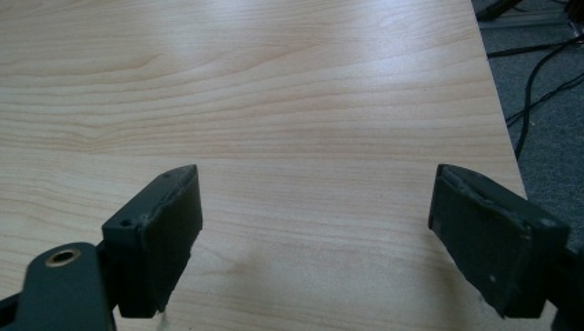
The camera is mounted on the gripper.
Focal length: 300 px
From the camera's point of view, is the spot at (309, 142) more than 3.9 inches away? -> yes
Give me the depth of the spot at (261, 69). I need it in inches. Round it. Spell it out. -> seven inches
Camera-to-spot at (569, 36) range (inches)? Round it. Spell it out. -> forty-one inches
